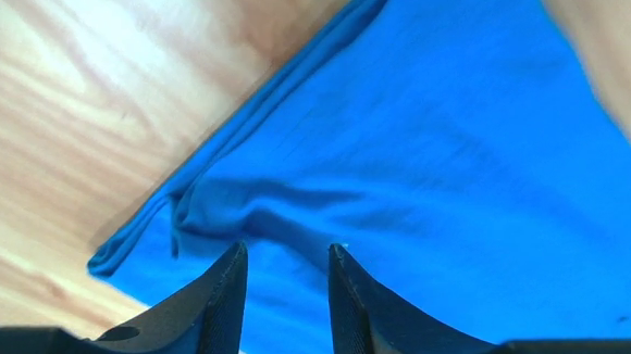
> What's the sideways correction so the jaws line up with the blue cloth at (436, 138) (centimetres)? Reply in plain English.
Seen from the wrist camera, the blue cloth at (436, 138) is offset from the fingertips by 5.8cm to the right.
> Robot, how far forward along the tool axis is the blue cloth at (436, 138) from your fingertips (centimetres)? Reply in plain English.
The forward distance from the fingertips along the approach axis to the blue cloth at (436, 138) is 4.4cm.
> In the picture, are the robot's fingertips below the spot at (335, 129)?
Yes.
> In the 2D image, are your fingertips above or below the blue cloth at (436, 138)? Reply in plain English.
The fingertips appear below the blue cloth at (436, 138) in the 2D image.
